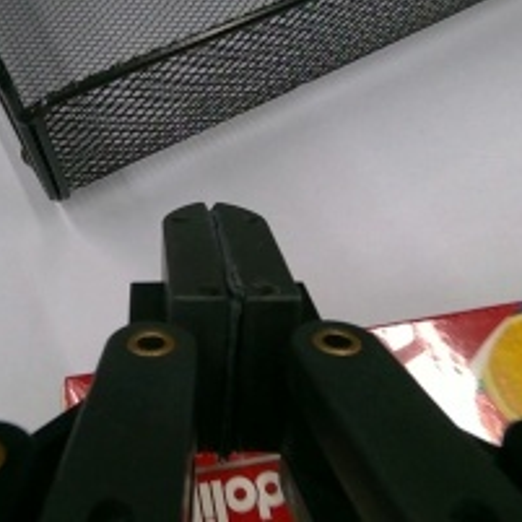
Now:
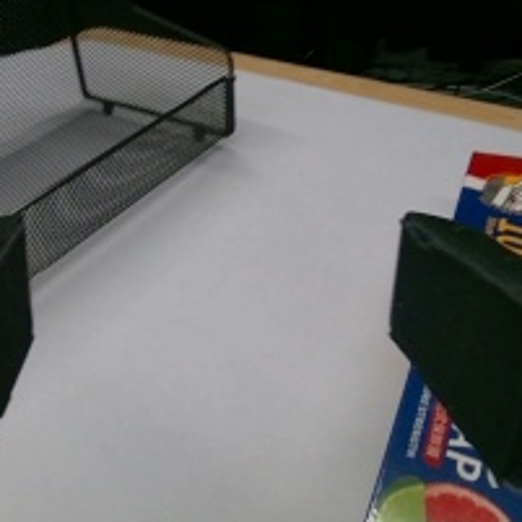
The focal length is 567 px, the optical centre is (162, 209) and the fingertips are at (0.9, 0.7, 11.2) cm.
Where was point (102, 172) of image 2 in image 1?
out of view
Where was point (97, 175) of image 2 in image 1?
out of view
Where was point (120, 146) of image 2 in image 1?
out of view
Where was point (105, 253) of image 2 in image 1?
[397, 76]
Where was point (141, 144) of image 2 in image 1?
out of view
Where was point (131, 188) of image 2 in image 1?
out of view
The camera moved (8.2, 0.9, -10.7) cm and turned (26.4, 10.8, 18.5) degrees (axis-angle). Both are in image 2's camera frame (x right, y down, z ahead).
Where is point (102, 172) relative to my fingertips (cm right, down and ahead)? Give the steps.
In image 1: out of view, so can't triangulate
Depth: about 34.1 cm
Right of the camera = (x - centre x) * depth / focal length = (102 - 162) * 34.1 / 567 = -3.6 cm
Down from the camera = (y - centre y) * depth / focal length = (172 - 209) * 34.1 / 567 = -2.2 cm
Offset = (right, down, depth) - fingertips = (-3.6, -2.2, 34.1) - (0.9, 0.7, 11.2) = (-4.5, -2.9, 22.9) cm
Would closing now pinch that exact spot? no
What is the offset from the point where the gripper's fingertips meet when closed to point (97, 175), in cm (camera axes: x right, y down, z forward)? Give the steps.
In image 1: out of view, so can't triangulate
Depth: about 33.9 cm
Right of the camera = (x - centre x) * depth / focal length = (97 - 162) * 33.9 / 567 = -3.9 cm
Down from the camera = (y - centre y) * depth / focal length = (175 - 209) * 33.9 / 567 = -2.0 cm
Offset = (right, down, depth) - fingertips = (-3.9, -2.0, 33.9) - (0.9, 0.7, 11.2) = (-4.8, -2.7, 22.7) cm
Would closing now pinch that exact spot? no
